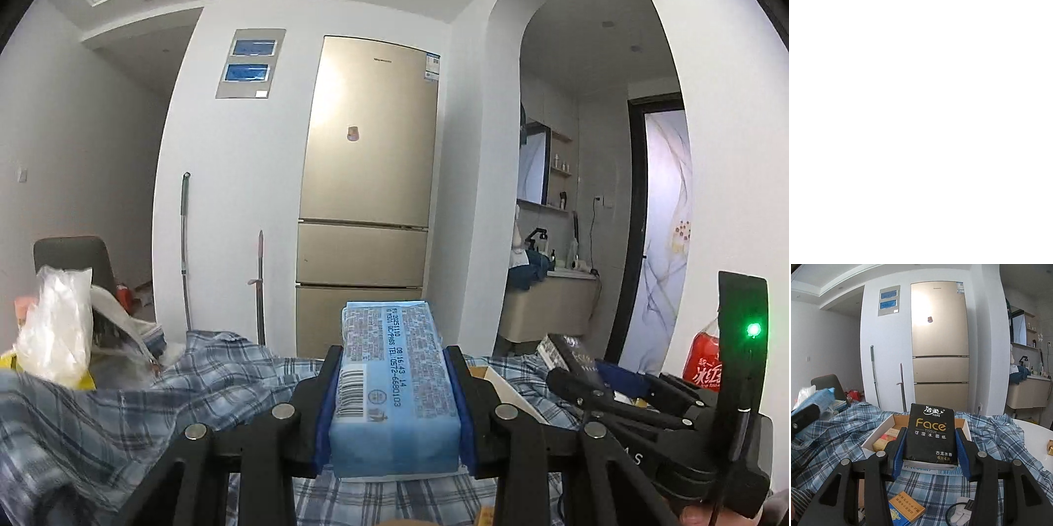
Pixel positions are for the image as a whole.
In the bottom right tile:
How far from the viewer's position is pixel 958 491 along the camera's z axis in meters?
0.169

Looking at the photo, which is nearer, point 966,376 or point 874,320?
point 966,376

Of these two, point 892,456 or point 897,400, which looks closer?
point 892,456

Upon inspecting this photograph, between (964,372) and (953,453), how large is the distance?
1097 mm

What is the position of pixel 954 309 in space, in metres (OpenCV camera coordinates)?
(0.286, -0.800, 0.927)

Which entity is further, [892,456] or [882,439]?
[882,439]

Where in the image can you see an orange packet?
(906, 508)

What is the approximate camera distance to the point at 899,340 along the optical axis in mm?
1569

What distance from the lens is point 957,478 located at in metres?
0.199

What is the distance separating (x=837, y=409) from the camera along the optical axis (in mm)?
499

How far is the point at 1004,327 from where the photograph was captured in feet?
3.118

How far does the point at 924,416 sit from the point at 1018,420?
473 millimetres

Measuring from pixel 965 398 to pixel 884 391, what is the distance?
3.882ft

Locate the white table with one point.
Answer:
(1037, 431)

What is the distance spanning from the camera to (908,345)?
157.4cm

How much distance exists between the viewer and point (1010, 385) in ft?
3.845

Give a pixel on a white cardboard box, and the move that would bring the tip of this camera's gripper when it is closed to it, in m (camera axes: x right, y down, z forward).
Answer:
(875, 435), offset (-0.134, 0.066, 0.176)

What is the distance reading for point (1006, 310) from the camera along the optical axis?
877 mm

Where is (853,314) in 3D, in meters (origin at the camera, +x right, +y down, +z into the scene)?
(-1.995, -2.293, 2.576)
